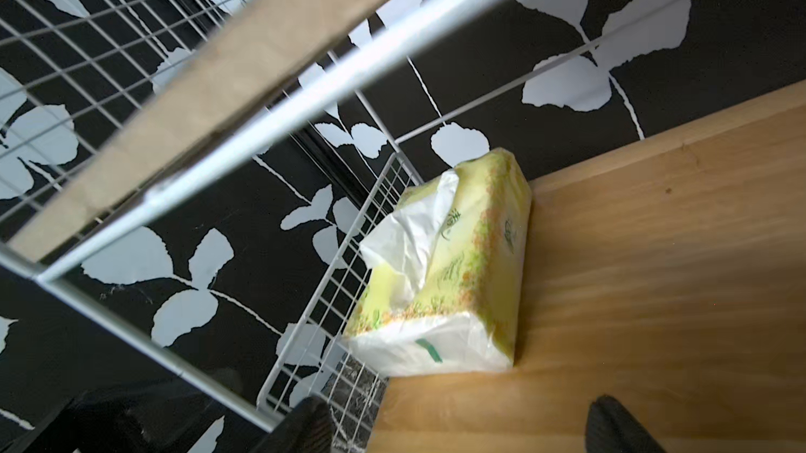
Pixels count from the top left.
left or right of the gripper, the white tissue located at 398,243? left
Along the approach axis only, how far from the fingertips to the white tissue located at 398,243 (centimeters)? Digits only. 11.1
